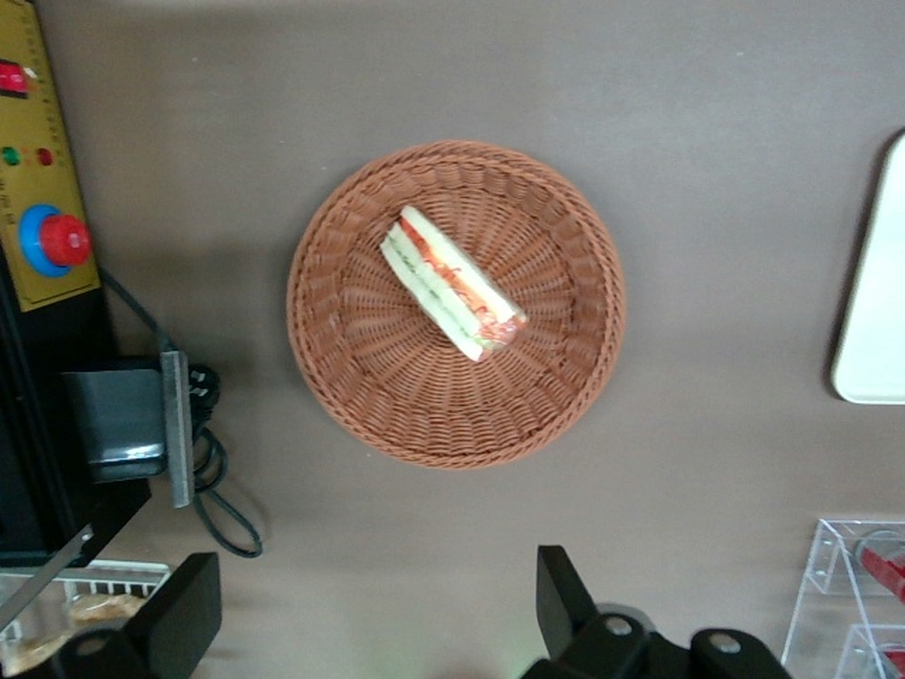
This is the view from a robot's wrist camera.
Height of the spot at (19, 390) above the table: 12.7 centimetres
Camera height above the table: 52.0 centimetres
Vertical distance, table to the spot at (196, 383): 3.6 centimetres
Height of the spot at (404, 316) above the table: 1.7 centimetres
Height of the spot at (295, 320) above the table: 5.3 centimetres
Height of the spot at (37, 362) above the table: 10.5 centimetres
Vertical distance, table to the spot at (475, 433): 3.2 centimetres
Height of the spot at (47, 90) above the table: 1.8 centimetres
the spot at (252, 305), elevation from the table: 0.0 centimetres
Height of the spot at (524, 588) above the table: 0.0 centimetres
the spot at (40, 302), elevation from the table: 8.6 centimetres
